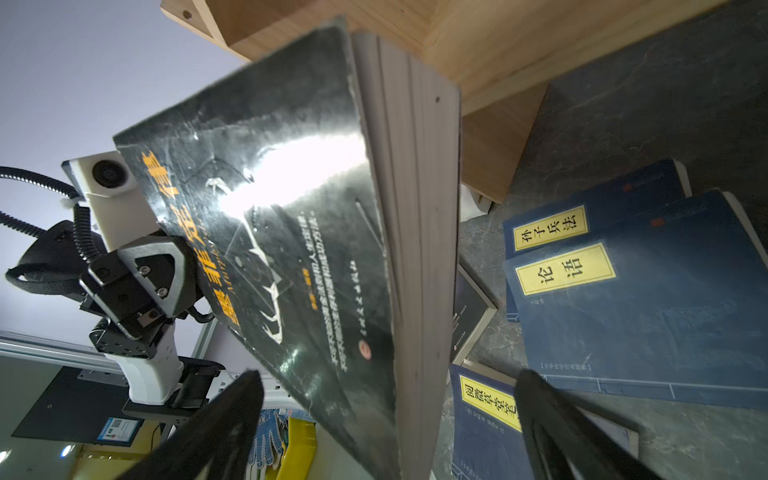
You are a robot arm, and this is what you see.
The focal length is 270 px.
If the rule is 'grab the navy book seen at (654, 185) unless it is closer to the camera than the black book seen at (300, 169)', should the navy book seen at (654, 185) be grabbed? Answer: Yes
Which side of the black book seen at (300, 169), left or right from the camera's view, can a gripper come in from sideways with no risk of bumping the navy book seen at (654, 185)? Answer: Left
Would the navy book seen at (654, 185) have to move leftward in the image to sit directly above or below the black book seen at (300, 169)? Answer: Yes
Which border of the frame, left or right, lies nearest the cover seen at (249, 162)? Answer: Left
